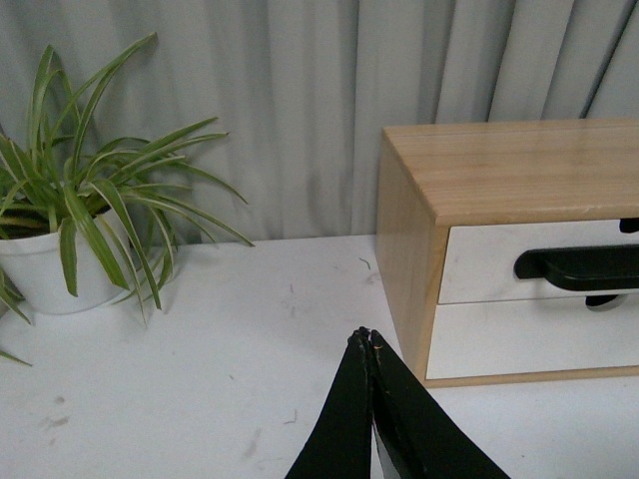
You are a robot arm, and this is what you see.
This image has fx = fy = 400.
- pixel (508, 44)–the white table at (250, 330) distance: 50 cm
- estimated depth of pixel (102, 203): 52 cm
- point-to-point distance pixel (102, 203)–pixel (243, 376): 29 cm
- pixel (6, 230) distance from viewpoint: 48 cm
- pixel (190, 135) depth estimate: 58 cm
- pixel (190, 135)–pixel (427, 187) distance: 38 cm
